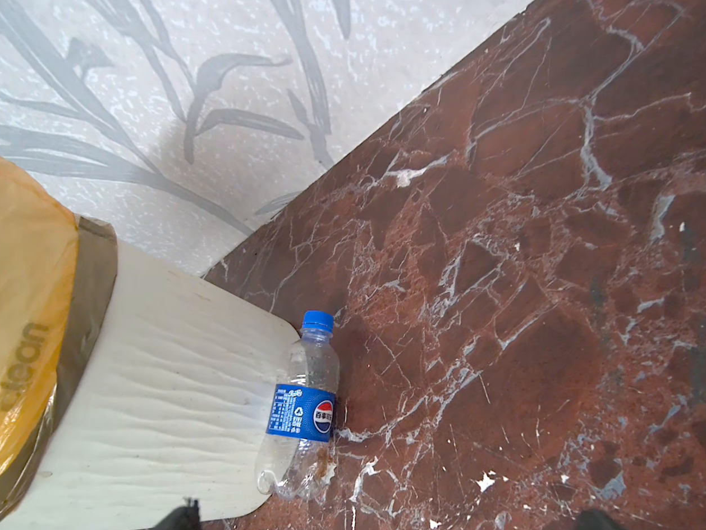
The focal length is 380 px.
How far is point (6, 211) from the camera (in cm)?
24.3
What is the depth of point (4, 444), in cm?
21.9
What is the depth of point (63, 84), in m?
0.44
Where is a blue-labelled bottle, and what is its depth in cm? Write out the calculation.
Location: (292, 466)
Edges: (274, 397), (335, 413)
Span in the image = sqrt((335 - 274)**2 + (413 - 397)**2) = 63 px
Physical span ~ 5.6 cm
Distance = focal length * physical span / span in the image = 380 * 5.6 / 63 = 33.8 cm
